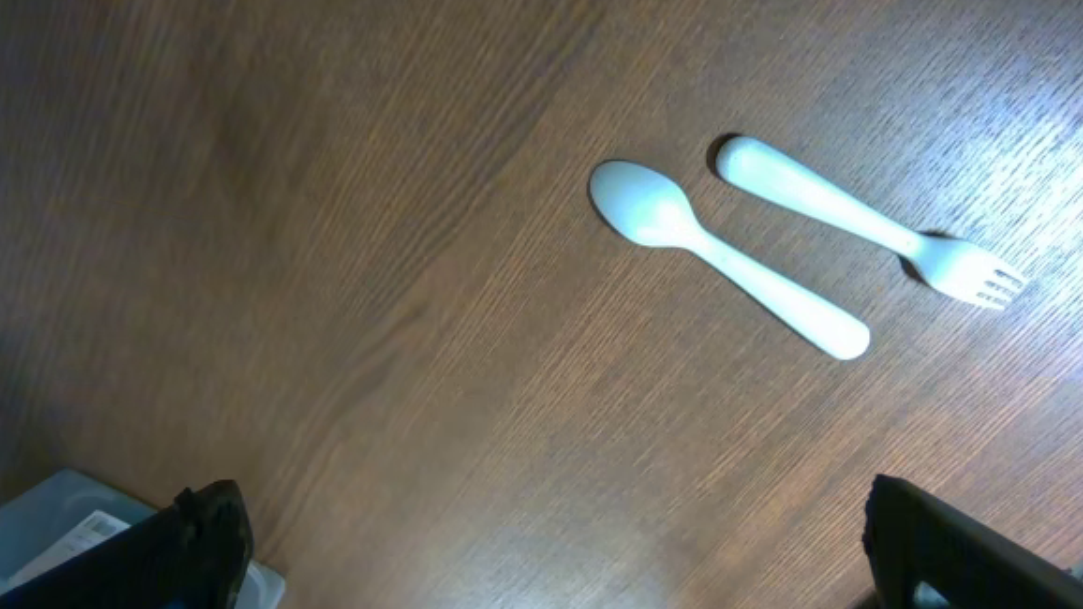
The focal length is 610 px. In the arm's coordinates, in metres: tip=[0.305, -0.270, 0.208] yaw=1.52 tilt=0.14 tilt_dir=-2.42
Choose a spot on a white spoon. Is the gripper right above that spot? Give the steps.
White spoon: pixel (641, 201)
Spot straight below the gripper: (587, 222)
Offset right in the image ≈ 0.025 m
Offset up in the image ≈ 0.012 m
Image right, in the arm's axes = (cos(yaw), sin(yaw)) = (cos(1.52), sin(1.52)) = (0.051, 0.999)
Image up, in the arm's axes = (-sin(yaw), cos(yaw)) = (-0.999, 0.051)
Move = offset right × image right + offset up × image up = 0.025 × (0.051, 0.999) + 0.012 × (-0.999, 0.051) = (-0.011, 0.026) m
Goal = tip + move = (0.305, -0.270) + (-0.011, 0.026) = (0.294, -0.244) m
Length of the move = √((-0.011)² + 0.026²) = 0.028 m
Lined up (within 0.02 m)? 0.028 ≥ 0.02, so no
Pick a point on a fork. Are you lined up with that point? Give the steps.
Fork: pixel (965, 272)
Spot straight below the gripper: (587, 222)
Offset right in the image ≈ 0.175 m
Offset up in the image ≈ -0.016 m
Image right, in the arm's axes = (cos(yaw), sin(yaw)) = (cos(1.52), sin(1.52)) = (0.051, 0.999)
Image up, in the arm's axes = (-sin(yaw), cos(yaw)) = (-0.999, 0.051)
Move = offset right × image right + offset up × image up = 0.175 × (0.051, 0.999) + (-0.016) × (-0.999, 0.051) = (0.025, 0.174) m
Goal = tip + move = (0.305, -0.270) + (0.025, 0.174) = (0.330, -0.096) m
Length of the move = √(0.025² + 0.174²) = 0.176 m
Lined up (within 0.02 m)? 0.176 ≥ 0.02, so no
